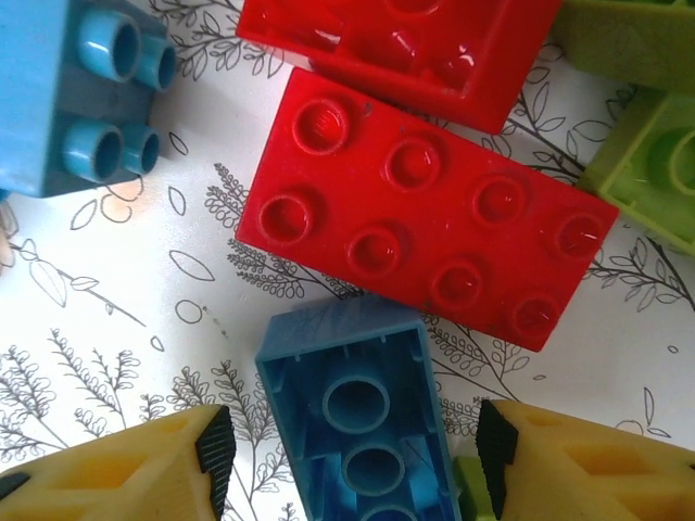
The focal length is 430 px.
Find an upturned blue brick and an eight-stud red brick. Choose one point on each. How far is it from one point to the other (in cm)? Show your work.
Upturned blue brick: pixel (353, 402), depth ≈ 8.7 cm
Eight-stud red brick: pixel (425, 224), depth ≈ 7.5 cm
Offset in the image plane ≈ 3.8 cm
Depth offset = 8.7 - 7.5 = 1.2 cm
Straight-line distance = √(offset in the image plane² + depth offset²) = √(3.8² + 1.2²) = 4.0 cm
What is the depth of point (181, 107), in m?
0.087
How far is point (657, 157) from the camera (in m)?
0.082
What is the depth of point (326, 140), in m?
0.070
